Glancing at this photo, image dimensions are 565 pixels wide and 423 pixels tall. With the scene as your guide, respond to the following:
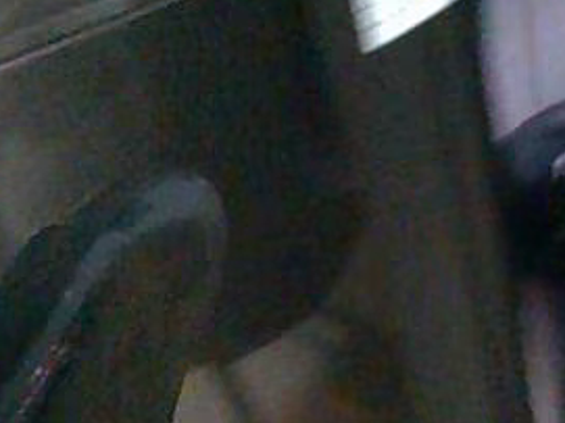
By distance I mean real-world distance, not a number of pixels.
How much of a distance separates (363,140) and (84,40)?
0.141m

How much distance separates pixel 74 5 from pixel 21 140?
51 mm

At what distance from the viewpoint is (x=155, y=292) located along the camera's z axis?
0.086 m

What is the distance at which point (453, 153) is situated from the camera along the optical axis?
43.5 centimetres

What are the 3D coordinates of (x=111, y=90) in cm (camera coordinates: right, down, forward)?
(-6.2, -4.5, 32.2)

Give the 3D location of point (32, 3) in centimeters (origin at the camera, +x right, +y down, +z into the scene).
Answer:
(-8.6, -7.3, 30.1)

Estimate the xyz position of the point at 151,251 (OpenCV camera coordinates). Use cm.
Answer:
(-1.2, 0.4, 8.4)

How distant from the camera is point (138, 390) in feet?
0.275

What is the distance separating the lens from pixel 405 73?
40.2 cm

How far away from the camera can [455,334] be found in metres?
0.476

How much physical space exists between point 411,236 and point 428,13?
115 millimetres

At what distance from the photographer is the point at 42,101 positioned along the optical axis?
310 mm

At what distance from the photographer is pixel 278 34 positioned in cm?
35.7

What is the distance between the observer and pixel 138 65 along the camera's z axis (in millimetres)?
326

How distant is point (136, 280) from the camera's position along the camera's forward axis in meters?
0.081
